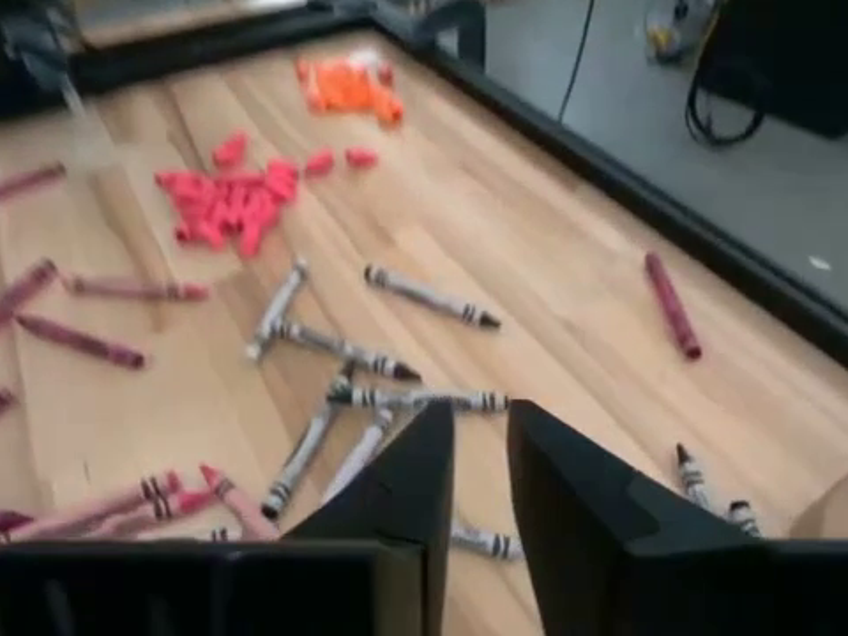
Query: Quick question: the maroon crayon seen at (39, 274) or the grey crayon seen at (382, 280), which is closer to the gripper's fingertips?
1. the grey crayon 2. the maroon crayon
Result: 1. the grey crayon
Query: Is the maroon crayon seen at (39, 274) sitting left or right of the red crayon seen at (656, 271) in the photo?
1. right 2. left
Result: 2. left
